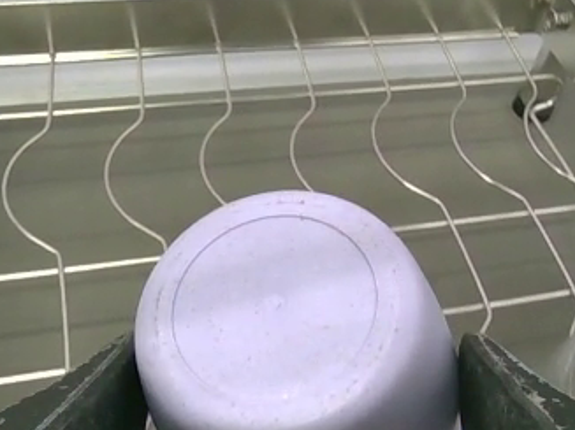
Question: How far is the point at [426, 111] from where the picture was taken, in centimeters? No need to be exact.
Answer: about 40 cm

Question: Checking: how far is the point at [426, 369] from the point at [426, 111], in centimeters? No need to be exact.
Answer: about 30 cm

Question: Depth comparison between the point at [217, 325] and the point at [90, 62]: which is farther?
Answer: the point at [90, 62]

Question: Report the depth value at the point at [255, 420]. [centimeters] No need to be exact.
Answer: about 11 cm

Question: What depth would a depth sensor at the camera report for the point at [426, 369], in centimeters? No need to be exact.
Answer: about 12 cm

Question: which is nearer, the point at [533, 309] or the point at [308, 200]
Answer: the point at [308, 200]

